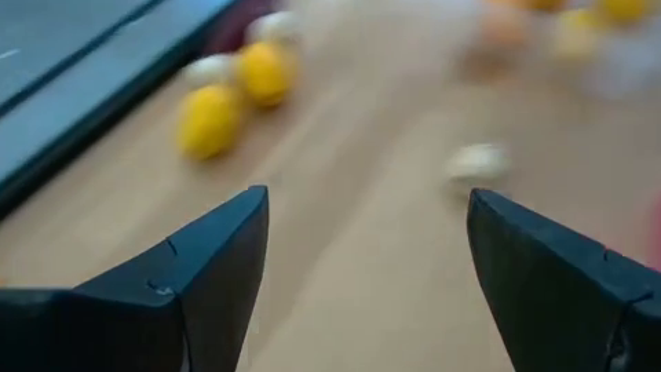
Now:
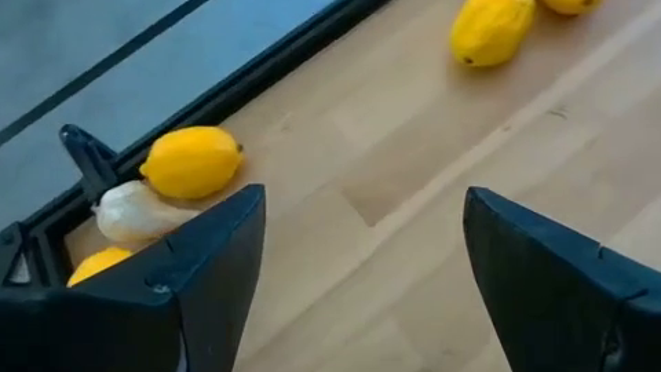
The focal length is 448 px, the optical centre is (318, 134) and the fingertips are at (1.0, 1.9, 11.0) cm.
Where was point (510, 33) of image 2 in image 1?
[224, 125]
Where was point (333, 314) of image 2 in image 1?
out of view
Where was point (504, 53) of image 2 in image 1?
[224, 140]
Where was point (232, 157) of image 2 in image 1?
out of view
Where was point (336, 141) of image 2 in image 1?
[85, 244]
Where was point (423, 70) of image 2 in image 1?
[163, 167]
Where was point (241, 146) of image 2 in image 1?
out of view
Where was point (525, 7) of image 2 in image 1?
[238, 102]
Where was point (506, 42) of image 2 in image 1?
[223, 131]
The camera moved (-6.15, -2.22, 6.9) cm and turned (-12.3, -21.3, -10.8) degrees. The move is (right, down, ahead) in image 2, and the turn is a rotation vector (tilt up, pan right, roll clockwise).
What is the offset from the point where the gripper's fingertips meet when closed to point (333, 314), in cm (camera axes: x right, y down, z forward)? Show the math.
Same point in image 1: out of view, so can't triangulate
Depth ≈ 27.4 cm
Right of the camera = (x - centre x) * depth / focal length = (333 - 318) * 27.4 / 448 = 0.9 cm
Down from the camera = (y - centre y) * depth / focal length = (314 - 134) * 27.4 / 448 = 11.0 cm
Offset = (right, down, depth) - fingertips = (0.9, 11.0, 27.4) - (1.0, 1.9, 11.0) = (-0.1, 9.1, 16.4) cm
If I closed now, would that point be between the fingertips? no
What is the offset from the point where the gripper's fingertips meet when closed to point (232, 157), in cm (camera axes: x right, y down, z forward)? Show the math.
Same point in image 1: out of view, so can't triangulate
Depth ≈ 31.8 cm
Right of the camera = (x - centre x) * depth / focal length = (232 - 318) * 31.8 / 448 = -6.1 cm
Down from the camera = (y - centre y) * depth / focal length = (157 - 134) * 31.8 / 448 = 1.6 cm
Offset = (right, down, depth) - fingertips = (-6.1, 1.6, 31.8) - (1.0, 1.9, 11.0) = (-7.1, -0.3, 20.8) cm
If I closed now, would that point be between the fingertips? no
